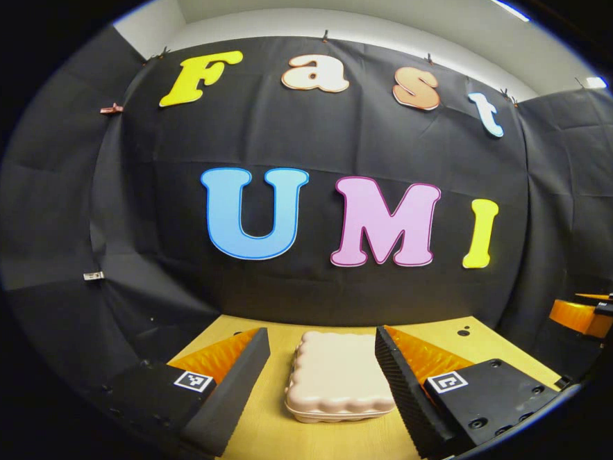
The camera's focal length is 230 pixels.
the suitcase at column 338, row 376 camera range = 0.37 m.
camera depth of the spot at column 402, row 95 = 0.64 m.
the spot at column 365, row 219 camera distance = 0.67 m.
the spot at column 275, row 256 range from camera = 0.69 m.
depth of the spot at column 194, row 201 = 0.66 m.
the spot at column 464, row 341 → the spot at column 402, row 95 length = 1.09 m.
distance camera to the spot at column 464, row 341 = 0.58 m.
